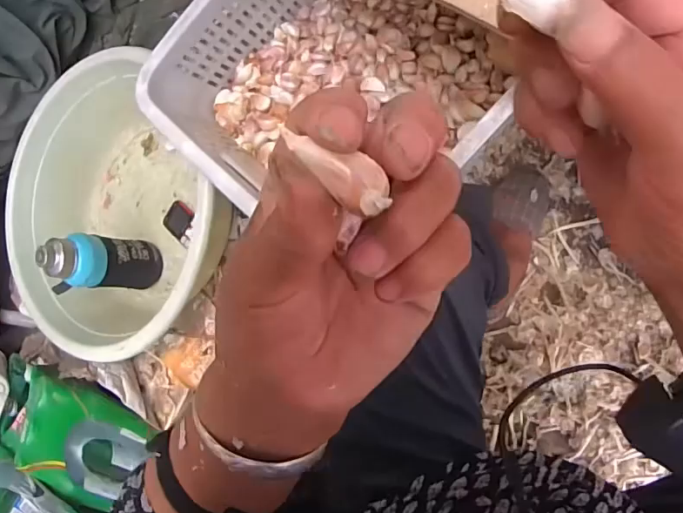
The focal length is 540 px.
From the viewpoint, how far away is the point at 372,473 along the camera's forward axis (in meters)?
0.390

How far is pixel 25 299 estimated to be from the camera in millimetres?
820

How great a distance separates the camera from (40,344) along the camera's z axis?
817 mm

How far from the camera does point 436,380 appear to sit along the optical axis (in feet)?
1.211

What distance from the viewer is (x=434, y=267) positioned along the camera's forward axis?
0.551 ft

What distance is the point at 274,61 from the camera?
0.695 meters

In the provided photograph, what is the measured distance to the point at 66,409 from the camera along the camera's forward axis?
745mm

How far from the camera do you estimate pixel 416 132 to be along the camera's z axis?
147 millimetres

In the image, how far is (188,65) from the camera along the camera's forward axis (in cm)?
62.2
